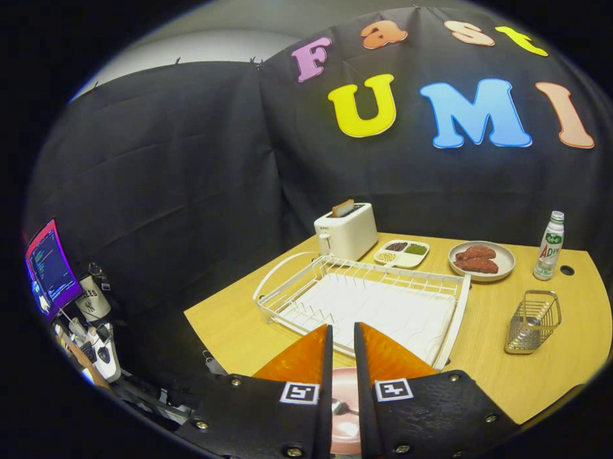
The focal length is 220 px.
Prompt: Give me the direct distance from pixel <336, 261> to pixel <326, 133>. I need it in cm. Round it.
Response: Around 69 cm

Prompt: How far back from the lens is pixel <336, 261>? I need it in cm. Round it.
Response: Around 60 cm

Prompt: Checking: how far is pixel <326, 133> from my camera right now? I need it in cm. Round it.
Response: Around 91 cm

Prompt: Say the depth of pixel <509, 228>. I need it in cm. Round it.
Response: Around 48 cm

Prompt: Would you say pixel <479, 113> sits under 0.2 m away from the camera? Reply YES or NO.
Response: NO

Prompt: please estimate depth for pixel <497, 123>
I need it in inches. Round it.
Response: Around 16 in

